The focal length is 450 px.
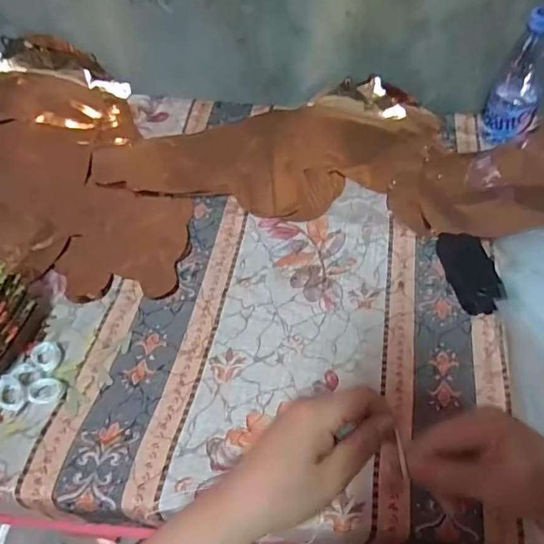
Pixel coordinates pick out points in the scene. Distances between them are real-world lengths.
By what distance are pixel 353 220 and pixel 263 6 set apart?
0.989ft

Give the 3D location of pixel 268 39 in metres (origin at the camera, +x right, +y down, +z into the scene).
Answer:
(0.001, -0.309, 0.666)

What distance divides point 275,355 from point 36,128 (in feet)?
1.622

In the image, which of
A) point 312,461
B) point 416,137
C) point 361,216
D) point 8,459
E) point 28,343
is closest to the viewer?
point 312,461

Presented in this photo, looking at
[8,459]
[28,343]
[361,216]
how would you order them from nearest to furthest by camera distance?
[8,459] < [28,343] < [361,216]

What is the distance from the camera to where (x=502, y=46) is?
0.608 metres

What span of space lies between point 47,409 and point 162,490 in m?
0.147

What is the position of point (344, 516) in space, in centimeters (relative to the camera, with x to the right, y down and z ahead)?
(6.2, 21.0, 35.2)

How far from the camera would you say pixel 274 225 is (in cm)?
58.8

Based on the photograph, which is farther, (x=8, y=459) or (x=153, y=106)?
(x=153, y=106)

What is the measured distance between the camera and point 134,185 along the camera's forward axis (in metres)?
0.645

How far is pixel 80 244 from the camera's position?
58.4cm

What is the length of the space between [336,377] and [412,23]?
0.459 meters

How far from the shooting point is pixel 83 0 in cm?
66.5

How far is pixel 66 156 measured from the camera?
681mm

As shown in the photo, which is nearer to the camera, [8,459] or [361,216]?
[8,459]

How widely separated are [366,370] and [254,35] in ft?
1.589

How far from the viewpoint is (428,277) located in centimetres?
51.7

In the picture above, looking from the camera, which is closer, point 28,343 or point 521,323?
point 521,323

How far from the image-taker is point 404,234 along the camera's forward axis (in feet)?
1.816

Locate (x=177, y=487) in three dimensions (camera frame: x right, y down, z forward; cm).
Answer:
(-8.3, 19.2, 38.2)

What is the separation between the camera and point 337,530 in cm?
34.9

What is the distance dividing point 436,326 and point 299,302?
15.5 cm
